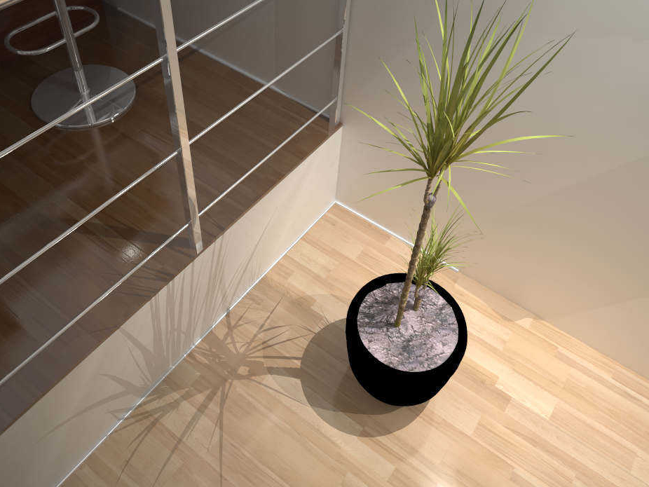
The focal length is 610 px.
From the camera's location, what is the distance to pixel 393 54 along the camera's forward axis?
197 cm

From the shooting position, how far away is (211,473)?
78.5 inches

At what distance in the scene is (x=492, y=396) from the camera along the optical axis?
2.19 metres

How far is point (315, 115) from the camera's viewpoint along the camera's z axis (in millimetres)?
2179

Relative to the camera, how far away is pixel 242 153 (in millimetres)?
2211

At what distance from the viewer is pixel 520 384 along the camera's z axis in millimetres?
2225

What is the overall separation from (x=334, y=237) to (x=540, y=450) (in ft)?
3.49

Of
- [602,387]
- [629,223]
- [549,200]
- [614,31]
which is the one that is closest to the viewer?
[614,31]

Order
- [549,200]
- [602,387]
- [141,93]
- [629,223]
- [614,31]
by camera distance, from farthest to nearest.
[141,93], [602,387], [549,200], [629,223], [614,31]

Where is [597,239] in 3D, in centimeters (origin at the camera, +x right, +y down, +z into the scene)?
(88, -1, 198)

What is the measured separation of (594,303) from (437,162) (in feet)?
3.67

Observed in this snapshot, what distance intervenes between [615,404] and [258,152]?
4.99 ft

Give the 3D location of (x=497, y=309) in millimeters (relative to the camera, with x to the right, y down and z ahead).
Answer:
(662, 248, 2406)

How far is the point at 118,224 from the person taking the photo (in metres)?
1.98

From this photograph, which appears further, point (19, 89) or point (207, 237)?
point (19, 89)

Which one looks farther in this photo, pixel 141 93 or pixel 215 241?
pixel 141 93

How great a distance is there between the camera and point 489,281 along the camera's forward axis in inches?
95.7

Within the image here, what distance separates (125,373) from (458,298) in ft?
4.05

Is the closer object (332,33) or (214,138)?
(332,33)

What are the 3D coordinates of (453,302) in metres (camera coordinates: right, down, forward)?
(0.41, 0.18, 2.01)

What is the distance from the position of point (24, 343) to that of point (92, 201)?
0.51 meters

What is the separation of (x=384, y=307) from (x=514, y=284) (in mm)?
632

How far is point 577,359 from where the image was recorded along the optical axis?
2298mm
